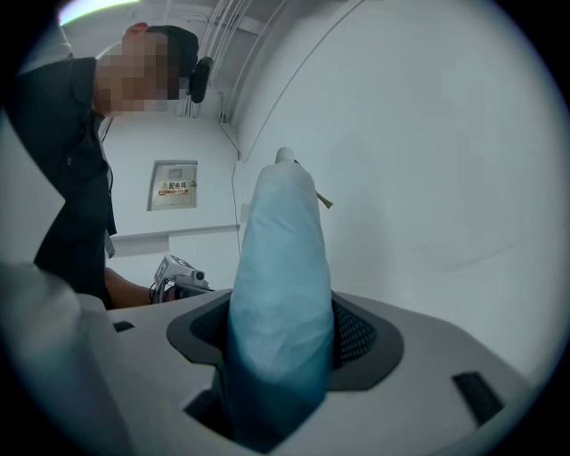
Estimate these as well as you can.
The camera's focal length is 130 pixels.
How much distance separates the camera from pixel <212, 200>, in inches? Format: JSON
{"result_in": 45.6}
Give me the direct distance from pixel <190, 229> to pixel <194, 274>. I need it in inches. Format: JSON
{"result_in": 38.9}
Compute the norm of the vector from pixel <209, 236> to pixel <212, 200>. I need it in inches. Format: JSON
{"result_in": 13.2}
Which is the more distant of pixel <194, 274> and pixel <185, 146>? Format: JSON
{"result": "pixel <185, 146>"}
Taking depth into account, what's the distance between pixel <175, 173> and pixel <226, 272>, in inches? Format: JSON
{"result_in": 43.4}
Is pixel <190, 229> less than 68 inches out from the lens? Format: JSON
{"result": true}
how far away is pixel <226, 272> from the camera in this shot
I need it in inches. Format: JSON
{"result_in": 43.3}
